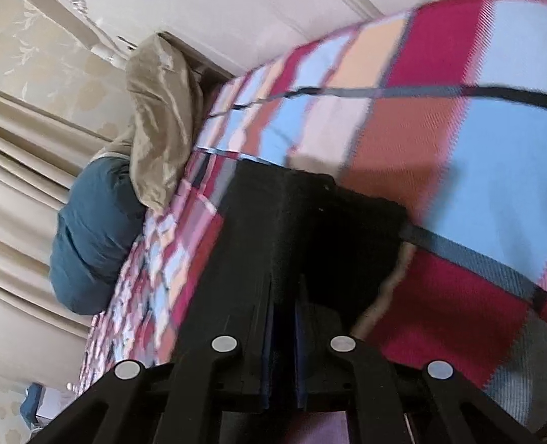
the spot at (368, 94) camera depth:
17.2 centimetres
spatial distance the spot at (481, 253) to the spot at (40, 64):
194.0 centimetres
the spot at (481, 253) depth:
9.1 centimetres
